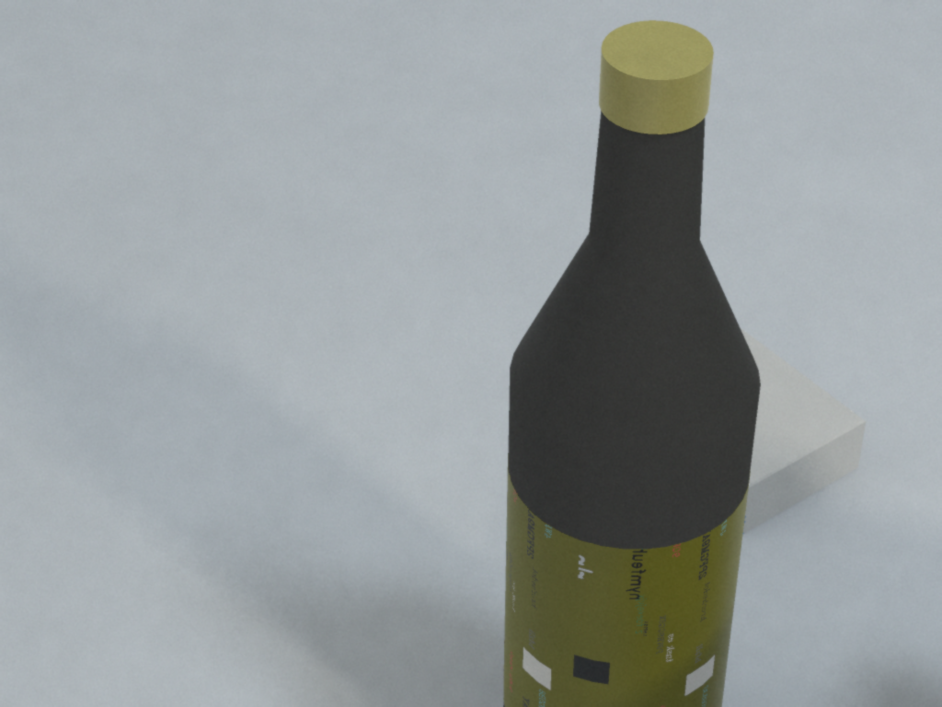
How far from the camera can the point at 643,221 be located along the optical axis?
57.5cm

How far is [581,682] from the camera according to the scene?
2.191 feet

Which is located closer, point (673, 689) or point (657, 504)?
point (657, 504)

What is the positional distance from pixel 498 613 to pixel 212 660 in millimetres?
111

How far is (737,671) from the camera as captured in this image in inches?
30.93

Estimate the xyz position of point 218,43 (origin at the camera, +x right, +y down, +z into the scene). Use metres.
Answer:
(-0.136, -0.167, 1.126)

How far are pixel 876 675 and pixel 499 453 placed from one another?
0.19m

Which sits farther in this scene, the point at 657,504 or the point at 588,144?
the point at 588,144

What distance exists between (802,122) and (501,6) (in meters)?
0.19

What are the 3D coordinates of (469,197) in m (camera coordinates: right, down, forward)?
(-0.001, -0.076, 1.018)

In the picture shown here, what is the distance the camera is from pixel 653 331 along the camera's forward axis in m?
0.59

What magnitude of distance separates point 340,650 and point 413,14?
18.35 inches

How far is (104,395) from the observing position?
905mm

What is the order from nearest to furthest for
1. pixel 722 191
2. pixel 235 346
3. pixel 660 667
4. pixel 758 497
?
pixel 660 667 < pixel 758 497 < pixel 235 346 < pixel 722 191

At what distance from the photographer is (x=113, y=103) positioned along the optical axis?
3.546 ft

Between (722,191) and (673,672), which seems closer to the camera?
(673,672)

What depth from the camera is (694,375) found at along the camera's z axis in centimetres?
59.8

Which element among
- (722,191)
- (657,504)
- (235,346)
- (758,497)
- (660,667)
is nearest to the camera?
(657,504)

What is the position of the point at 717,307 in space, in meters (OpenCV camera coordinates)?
(0.072, -0.013, 0.603)

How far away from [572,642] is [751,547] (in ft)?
0.64

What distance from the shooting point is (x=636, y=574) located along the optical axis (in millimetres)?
632

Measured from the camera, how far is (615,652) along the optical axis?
655mm

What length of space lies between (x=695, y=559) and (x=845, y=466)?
0.802 ft
